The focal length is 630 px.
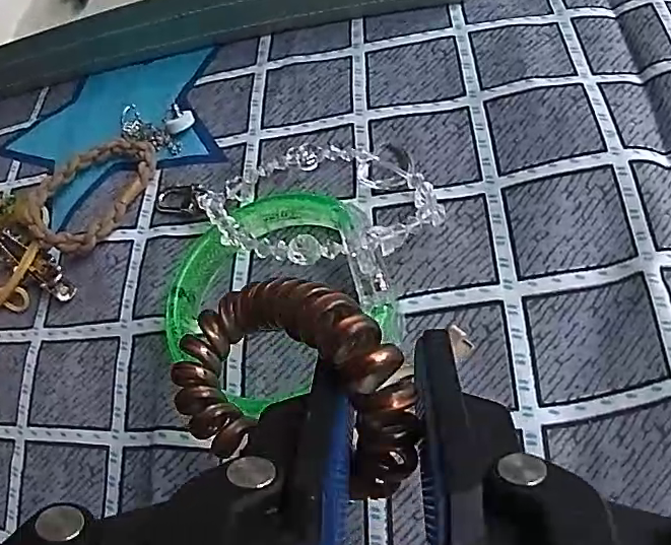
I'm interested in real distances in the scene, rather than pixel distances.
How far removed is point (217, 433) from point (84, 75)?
0.781 feet

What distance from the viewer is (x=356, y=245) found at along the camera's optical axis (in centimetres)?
18.5

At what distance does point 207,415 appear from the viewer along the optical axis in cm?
12.7

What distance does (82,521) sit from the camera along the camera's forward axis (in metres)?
0.068

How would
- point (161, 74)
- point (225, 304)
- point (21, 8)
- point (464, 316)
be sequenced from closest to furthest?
point (225, 304) < point (464, 316) < point (161, 74) < point (21, 8)

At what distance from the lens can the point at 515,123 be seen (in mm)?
208

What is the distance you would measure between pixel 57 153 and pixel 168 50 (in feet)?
0.238

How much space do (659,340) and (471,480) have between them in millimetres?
107

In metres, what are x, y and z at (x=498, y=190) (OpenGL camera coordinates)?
(0.053, 0.026, -0.198)

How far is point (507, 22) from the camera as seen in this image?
233 mm

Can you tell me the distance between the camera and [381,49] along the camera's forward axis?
245mm

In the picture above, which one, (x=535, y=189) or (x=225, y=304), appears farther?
(x=535, y=189)

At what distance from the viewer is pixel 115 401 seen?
0.198 metres

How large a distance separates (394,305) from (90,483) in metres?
0.114

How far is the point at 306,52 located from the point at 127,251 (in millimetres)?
113

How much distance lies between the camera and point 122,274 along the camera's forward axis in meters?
0.222

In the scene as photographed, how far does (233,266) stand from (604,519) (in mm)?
164

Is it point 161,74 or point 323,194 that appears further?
point 161,74

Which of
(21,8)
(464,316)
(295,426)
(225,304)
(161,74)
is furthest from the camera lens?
(21,8)

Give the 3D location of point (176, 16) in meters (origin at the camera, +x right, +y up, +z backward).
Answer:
(-0.074, 0.113, -0.259)

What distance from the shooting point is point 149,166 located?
0.241 metres

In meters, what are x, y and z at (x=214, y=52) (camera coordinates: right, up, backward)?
(-0.057, 0.101, -0.274)

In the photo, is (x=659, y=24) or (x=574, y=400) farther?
(x=659, y=24)
